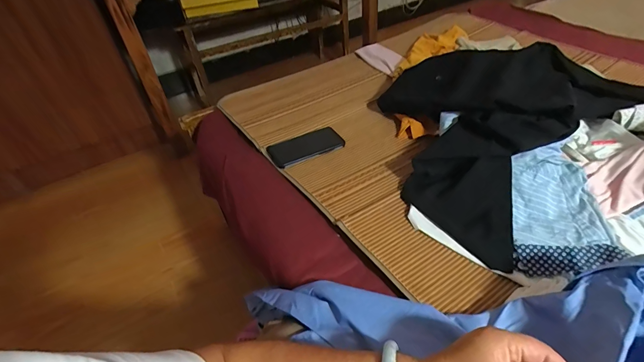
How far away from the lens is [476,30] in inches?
41.94

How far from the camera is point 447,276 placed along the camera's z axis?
47.8 cm

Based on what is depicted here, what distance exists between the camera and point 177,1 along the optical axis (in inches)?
43.59

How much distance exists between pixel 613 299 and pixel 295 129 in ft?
2.00

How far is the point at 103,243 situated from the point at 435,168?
4.105ft

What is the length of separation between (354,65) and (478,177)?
1.884 ft

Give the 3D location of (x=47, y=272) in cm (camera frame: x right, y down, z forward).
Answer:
(-101.6, 33.9, 120.1)

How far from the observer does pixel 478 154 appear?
56.2 centimetres

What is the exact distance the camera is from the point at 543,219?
50.2 cm

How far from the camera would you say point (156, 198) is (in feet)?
4.16

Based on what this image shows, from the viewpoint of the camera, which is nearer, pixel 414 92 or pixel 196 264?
pixel 414 92

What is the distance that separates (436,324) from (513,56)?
0.61 m

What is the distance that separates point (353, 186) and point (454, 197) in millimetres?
177

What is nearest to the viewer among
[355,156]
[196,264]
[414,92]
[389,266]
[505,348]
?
[505,348]

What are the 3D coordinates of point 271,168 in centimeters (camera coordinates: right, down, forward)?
(-10.6, -2.6, 68.3)

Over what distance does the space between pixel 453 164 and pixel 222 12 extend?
1208mm

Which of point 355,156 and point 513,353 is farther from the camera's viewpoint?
point 355,156

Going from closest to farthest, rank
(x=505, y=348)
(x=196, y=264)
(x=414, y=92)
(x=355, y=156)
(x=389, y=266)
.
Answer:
1. (x=505, y=348)
2. (x=389, y=266)
3. (x=355, y=156)
4. (x=414, y=92)
5. (x=196, y=264)

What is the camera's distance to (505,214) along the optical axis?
0.51 metres

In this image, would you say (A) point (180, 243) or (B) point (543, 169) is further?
(A) point (180, 243)

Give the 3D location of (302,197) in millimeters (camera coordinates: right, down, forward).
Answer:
(-36, 31, 604)

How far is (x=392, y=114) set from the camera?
0.77 meters

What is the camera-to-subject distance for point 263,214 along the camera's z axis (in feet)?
2.01
